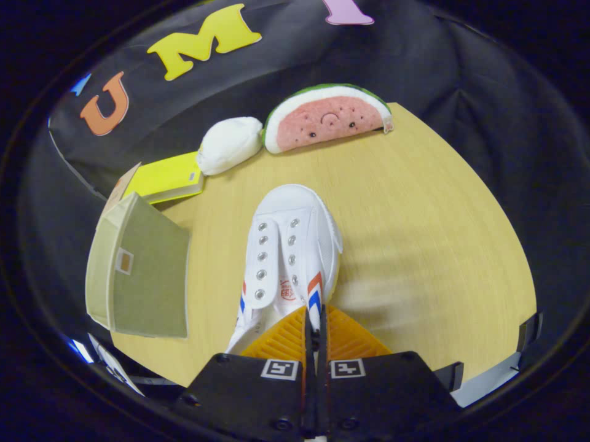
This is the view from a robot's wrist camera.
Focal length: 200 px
Question: Looking at this photo, what's the depth of the spot at 236,122?
Answer: 41.2 centimeters

Question: If I'm looking through this camera, how far away is the spot at 402,193?
Answer: 29.7 centimeters

Question: Which is closer to the camera if you compare the spot at 438,155 and the spot at 418,240?
Answer: The spot at 418,240

